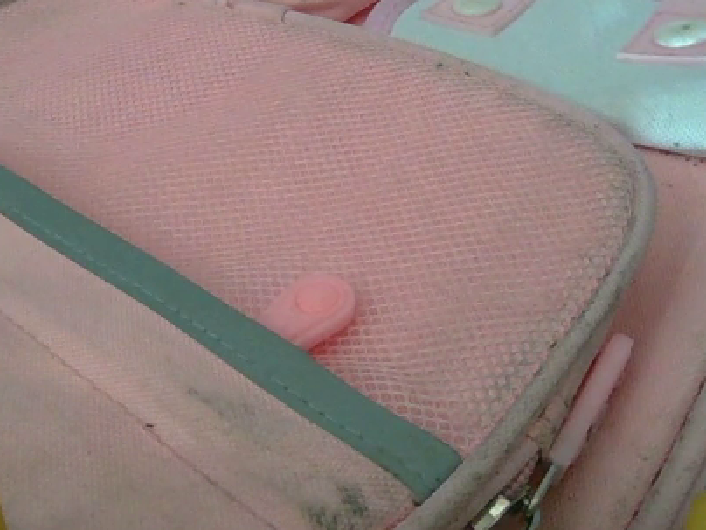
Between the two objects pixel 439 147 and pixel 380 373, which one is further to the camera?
pixel 439 147

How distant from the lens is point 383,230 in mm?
142

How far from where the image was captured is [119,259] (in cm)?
13.8

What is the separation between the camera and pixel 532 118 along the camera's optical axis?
0.15m

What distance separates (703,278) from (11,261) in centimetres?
13.9

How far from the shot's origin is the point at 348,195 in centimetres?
15.0

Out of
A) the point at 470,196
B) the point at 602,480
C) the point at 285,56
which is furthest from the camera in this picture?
the point at 285,56

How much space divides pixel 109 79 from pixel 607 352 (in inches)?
5.87

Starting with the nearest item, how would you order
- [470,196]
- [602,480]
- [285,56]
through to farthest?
[602,480] → [470,196] → [285,56]

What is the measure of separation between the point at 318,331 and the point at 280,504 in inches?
1.32

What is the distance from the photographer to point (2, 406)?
0.12 m

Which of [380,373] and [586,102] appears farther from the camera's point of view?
[586,102]

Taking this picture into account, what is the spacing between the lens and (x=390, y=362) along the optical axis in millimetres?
121

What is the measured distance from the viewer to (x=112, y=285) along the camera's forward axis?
133 millimetres

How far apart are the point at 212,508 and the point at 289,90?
11.2cm

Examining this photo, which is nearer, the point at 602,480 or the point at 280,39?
the point at 602,480

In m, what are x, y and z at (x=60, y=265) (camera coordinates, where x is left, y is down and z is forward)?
(0.061, 0.000, 0.140)

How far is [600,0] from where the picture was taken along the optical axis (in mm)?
193

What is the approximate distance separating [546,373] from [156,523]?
0.07 meters

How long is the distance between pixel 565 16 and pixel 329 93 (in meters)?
0.07

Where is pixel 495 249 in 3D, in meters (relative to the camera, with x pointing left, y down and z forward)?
(-0.027, -0.003, 0.133)

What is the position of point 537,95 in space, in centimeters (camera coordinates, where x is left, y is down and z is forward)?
(-4.3, -3.9, 16.1)

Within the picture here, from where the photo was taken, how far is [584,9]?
0.19 m
